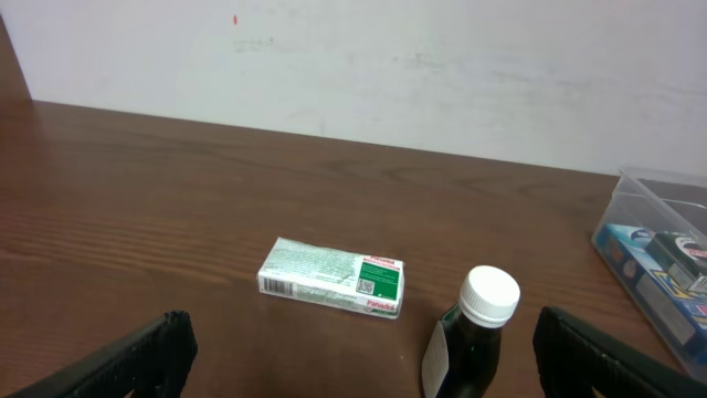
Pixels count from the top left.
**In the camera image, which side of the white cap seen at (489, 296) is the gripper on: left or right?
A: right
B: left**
B

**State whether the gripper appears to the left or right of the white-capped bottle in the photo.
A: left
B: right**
A

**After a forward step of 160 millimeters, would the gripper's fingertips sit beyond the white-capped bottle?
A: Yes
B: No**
A

